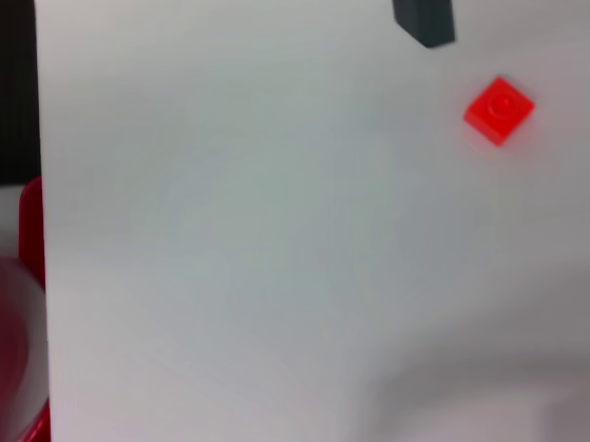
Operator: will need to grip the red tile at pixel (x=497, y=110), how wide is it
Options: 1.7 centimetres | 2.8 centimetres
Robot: 1.7 centimetres
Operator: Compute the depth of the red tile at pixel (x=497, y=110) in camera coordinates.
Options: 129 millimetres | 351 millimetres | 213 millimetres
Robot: 213 millimetres
